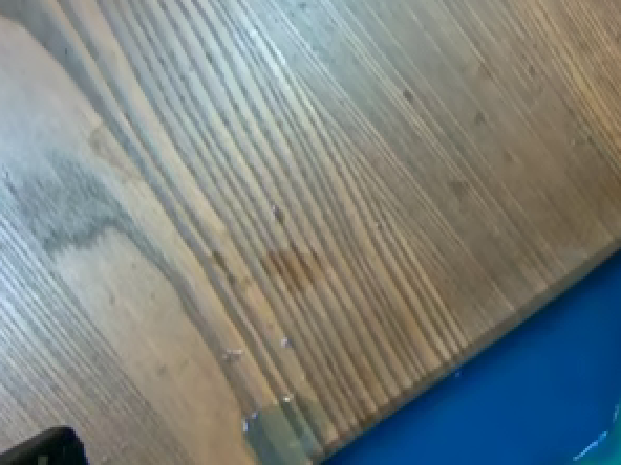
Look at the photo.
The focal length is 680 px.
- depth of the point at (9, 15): 36.2 centimetres.
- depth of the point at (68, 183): 36.0 centimetres.
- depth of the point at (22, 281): 36.1 centimetres.
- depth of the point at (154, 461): 35.9 centimetres.
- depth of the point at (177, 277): 35.8 centimetres.
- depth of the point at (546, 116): 35.1 centimetres.
